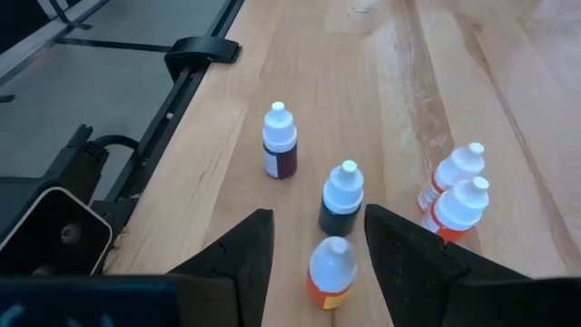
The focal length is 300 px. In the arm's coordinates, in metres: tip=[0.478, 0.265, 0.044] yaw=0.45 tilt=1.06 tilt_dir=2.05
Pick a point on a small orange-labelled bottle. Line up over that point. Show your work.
Small orange-labelled bottle: at (331, 275)
Spot straight below the gripper: (319, 264)
Offset right in the picture ~ 0.002 m
Offset up in the picture ~ -0.019 m
Picture right, in the arm's axes = (cos(yaw), sin(yaw)) = (cos(0.45), sin(0.45)) = (0.900, 0.435)
Picture up, in the arm's axes = (-sin(yaw), cos(yaw)) = (-0.435, 0.900)
Move = offset right * picture right + offset up * picture up = 0.002 * (0.900, 0.435) + (-0.019) * (-0.435, 0.900) = (0.010, -0.016) m
New position = tip + move = (0.478, 0.265) + (0.010, -0.016) = (0.488, 0.249) m
Distance to move = sqrt(0.010**2 + (-0.016)**2) = 0.019 m
Lined up before moving (within 0.02 m)? 0.019 < 0.02, so yes
